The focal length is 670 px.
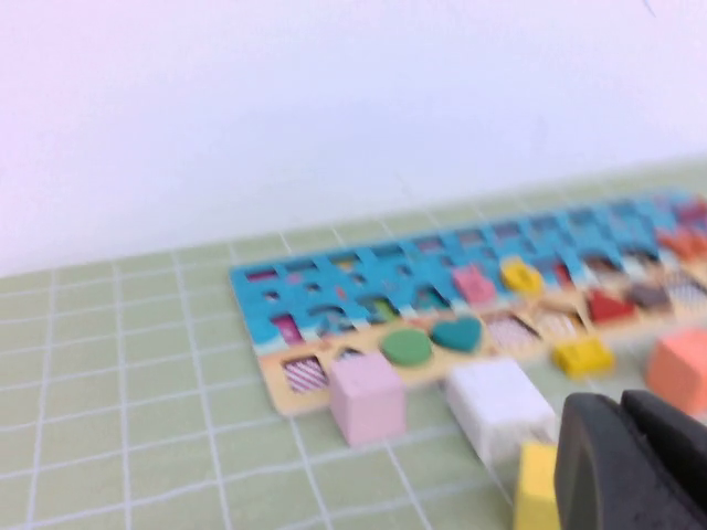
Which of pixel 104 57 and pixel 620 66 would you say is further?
pixel 620 66

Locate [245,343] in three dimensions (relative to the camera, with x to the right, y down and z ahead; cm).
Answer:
(-7.9, 5.2, 48.0)

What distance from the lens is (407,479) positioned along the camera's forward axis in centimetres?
37.1

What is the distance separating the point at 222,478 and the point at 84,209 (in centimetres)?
30.1

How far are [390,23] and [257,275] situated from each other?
0.810 ft

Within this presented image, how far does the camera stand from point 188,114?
564mm

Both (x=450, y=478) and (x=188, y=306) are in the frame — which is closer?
(x=450, y=478)

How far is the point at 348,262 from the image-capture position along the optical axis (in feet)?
1.83

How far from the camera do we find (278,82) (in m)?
0.57

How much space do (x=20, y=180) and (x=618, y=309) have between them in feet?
1.55

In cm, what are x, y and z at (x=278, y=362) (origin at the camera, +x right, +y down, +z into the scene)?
(-5.1, 6.1, 44.8)

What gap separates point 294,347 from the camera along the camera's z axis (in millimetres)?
461

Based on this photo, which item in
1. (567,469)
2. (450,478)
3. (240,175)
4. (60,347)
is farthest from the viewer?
(240,175)

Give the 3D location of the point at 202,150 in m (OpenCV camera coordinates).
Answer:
(-0.132, -0.104, 0.580)

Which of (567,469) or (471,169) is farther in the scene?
(471,169)

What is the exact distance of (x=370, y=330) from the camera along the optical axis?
0.47m

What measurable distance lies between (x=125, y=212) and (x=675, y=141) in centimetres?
58.0

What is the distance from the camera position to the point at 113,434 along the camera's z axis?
0.40 m

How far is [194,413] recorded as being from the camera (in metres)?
0.42

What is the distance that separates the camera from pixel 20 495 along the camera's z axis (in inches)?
14.40

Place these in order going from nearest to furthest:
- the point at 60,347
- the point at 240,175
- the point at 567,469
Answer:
the point at 567,469 → the point at 60,347 → the point at 240,175

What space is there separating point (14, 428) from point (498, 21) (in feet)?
1.67

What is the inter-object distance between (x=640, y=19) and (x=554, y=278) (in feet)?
1.02
